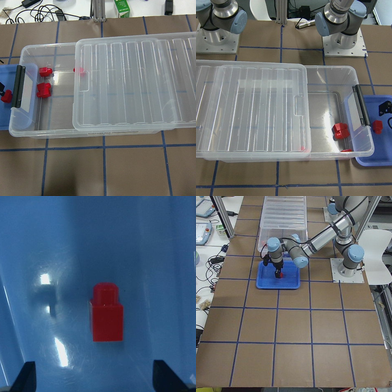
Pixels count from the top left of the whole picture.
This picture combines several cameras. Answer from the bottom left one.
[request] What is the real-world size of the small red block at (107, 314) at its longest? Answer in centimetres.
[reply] 6.1cm.
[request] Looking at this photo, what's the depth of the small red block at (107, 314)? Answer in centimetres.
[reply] 19.3cm.
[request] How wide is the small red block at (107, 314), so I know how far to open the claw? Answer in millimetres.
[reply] 32mm.
